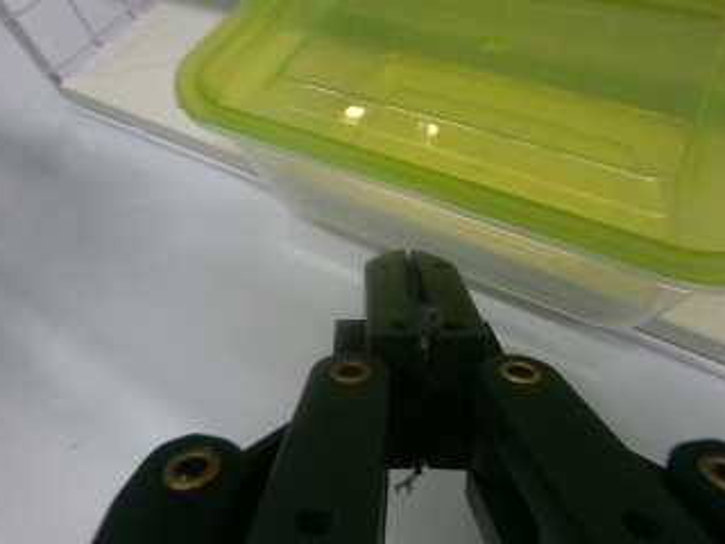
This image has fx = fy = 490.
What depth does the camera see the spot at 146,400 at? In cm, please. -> 15.4
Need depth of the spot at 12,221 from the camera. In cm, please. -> 20.3
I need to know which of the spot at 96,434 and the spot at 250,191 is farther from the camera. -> spot at 250,191
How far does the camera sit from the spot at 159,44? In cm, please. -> 23.4
